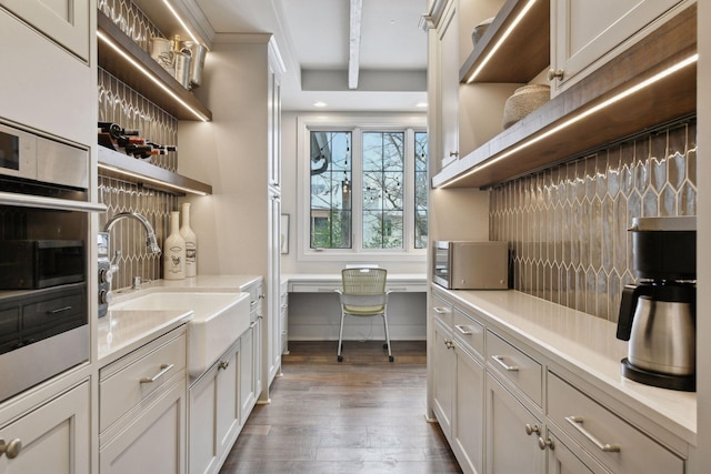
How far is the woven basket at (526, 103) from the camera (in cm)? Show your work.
Opposite edges: (502, 119), (549, 86)
Actual span ≈ 21.5 cm
Apparent span = √((549 - 502)² + (119 - 86)²) = 57 px
Focal length ≈ 420 px
Depth = focal length × actual span / apparent span = 420 × 21.5 / 57 = 158.4 cm
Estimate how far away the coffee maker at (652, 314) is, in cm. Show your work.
Opposite edges: (656, 217), (656, 387)
Actual span ≈ 32.3 cm
Apparent span = 387 - 217 = 170 px
Depth = focal length × actual span / apparent span = 420 × 32.3 / 170 = 79.8 cm
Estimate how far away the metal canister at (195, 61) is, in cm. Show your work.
Opposite edges: (195, 43), (193, 88)
Actual span ≈ 28.7 cm
Apparent span = √((195 - 193)² + (88 - 43)²) = 45 px
Depth = focal length × actual span / apparent span = 420 × 28.7 / 45 = 267.9 cm
